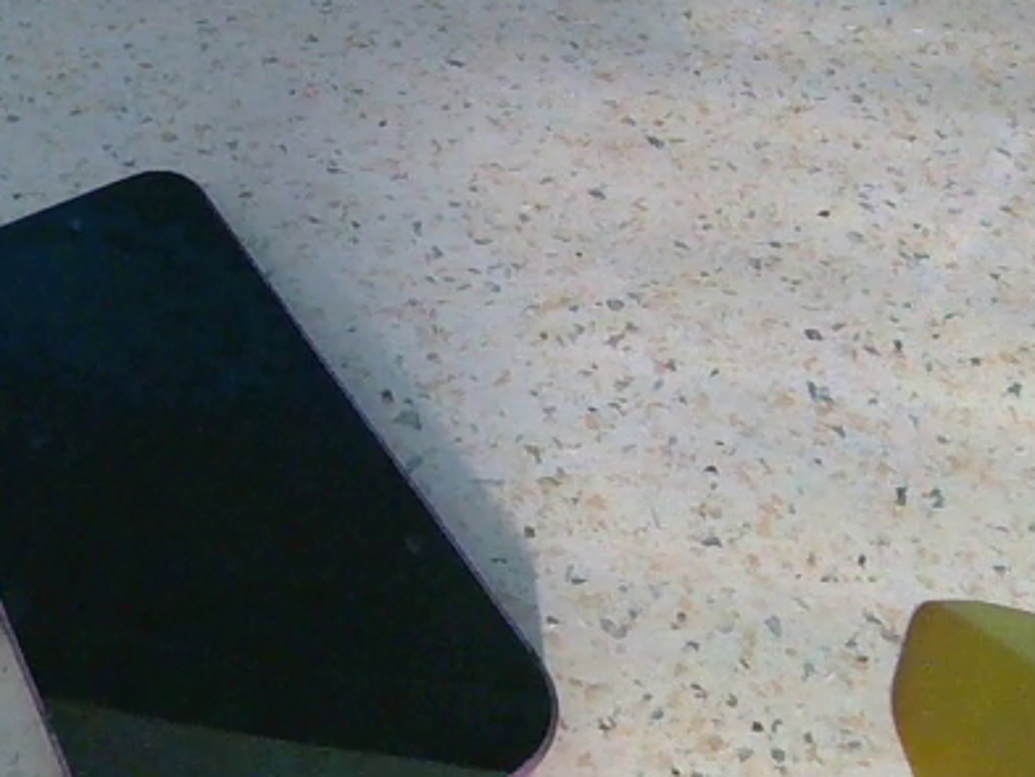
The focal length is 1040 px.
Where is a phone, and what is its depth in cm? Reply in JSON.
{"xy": [285, 680], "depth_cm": 16.0}
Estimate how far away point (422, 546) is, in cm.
17.6
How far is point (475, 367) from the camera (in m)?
0.21
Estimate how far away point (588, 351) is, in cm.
21.7
